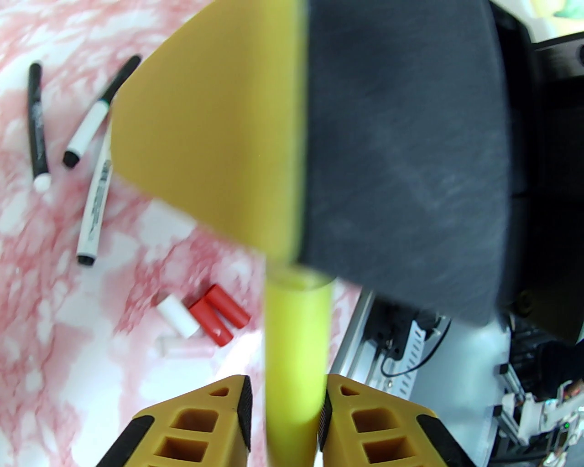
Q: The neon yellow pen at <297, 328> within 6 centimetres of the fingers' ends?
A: yes
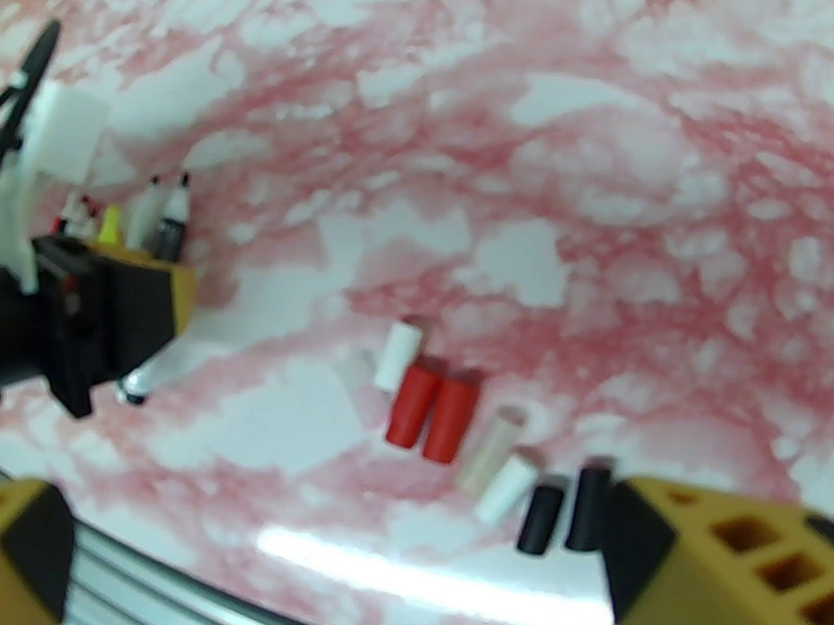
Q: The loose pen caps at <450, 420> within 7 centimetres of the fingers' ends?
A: no
